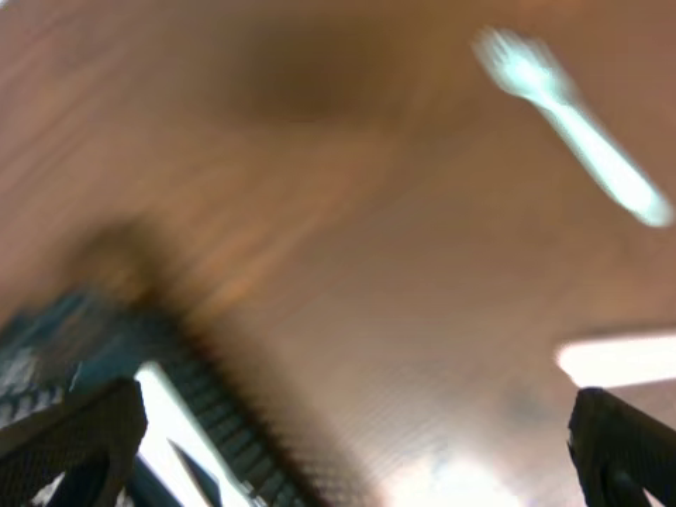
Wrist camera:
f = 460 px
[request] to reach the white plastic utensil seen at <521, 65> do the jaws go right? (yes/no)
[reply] Yes
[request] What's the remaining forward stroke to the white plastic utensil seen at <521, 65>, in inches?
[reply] The gripper's remaining advance to be level with the white plastic utensil seen at <521, 65> is 11.4 in.
